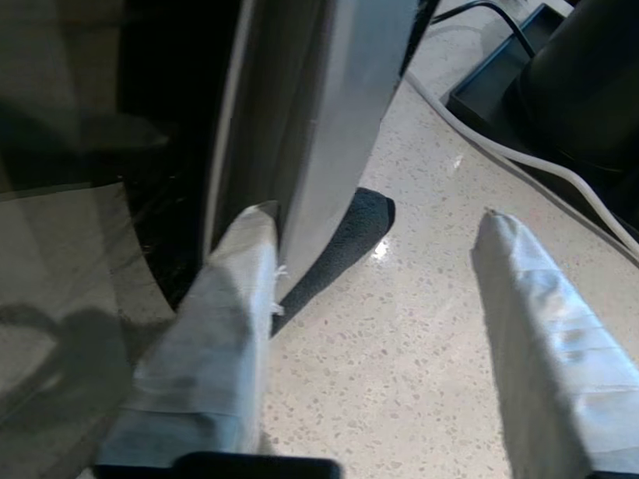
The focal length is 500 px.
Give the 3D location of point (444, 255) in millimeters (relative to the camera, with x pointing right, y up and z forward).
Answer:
(82, -10, 331)

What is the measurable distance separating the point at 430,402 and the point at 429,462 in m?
0.03

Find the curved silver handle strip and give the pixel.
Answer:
(324, 109)

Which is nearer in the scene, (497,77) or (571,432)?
(571,432)

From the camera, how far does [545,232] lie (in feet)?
1.21

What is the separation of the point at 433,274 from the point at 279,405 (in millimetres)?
129

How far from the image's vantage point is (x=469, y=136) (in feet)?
1.27

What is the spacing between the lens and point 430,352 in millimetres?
293

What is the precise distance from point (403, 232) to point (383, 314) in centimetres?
6.2

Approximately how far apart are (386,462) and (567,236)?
225 mm

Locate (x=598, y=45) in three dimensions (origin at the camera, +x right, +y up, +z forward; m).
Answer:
(0.195, 0.136, 0.349)

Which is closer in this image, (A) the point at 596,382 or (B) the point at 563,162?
(A) the point at 596,382

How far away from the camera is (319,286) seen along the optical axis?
0.928 feet

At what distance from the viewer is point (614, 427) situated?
2.86 inches

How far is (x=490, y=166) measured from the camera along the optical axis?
1.268 feet

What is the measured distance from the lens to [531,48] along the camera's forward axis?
0.46 m

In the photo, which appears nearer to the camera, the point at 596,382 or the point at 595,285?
the point at 596,382

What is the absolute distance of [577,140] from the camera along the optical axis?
0.39 meters
